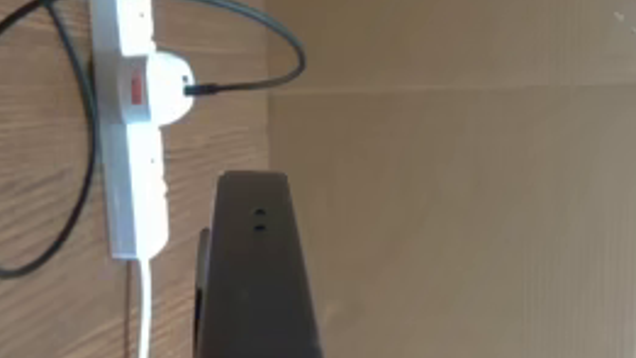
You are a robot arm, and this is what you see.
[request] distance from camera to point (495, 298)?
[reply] I'd say 964mm.
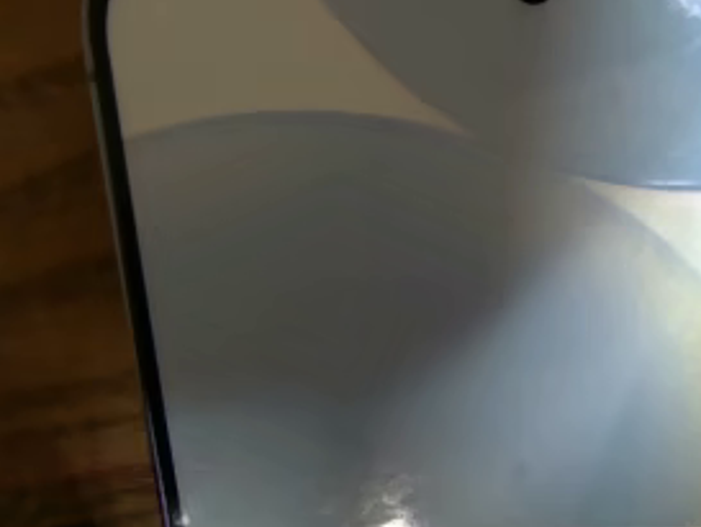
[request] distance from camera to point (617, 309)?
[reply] I'd say 75mm.
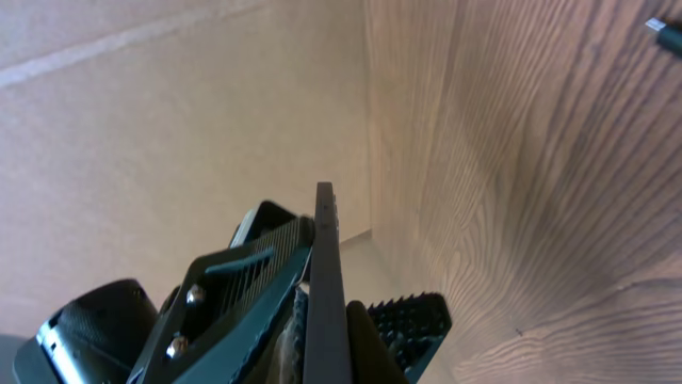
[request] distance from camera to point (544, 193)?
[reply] I'd say 268mm.
